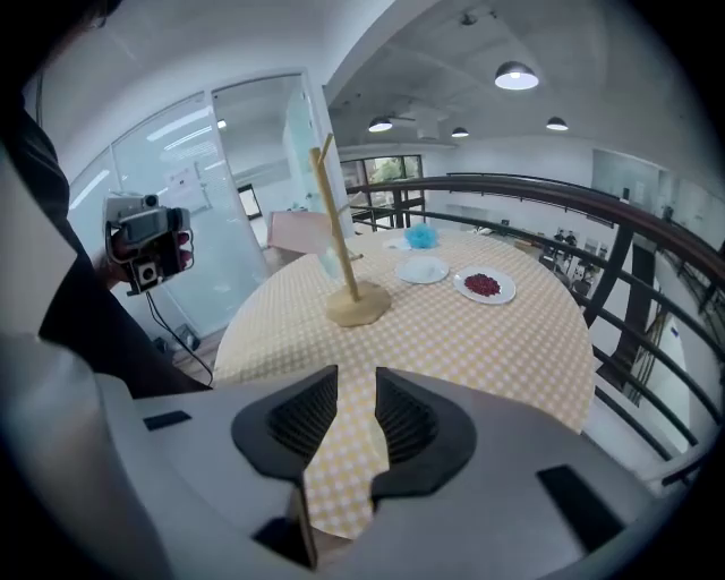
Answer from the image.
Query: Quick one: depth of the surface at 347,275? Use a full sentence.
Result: Measured from the camera, the surface at 347,275 is 37.4 cm away.
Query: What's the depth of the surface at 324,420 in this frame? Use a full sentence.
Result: From where the picture was taken, the surface at 324,420 is about 8.5 cm away.
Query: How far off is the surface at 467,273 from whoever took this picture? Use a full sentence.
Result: The surface at 467,273 is at a depth of 41.7 cm.
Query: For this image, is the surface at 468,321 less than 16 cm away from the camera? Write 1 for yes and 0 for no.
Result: 0
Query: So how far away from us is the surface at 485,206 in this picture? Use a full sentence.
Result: The distance between the lens and the surface at 485,206 is 456.2 cm.
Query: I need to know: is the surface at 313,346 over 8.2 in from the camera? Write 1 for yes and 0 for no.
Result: 1
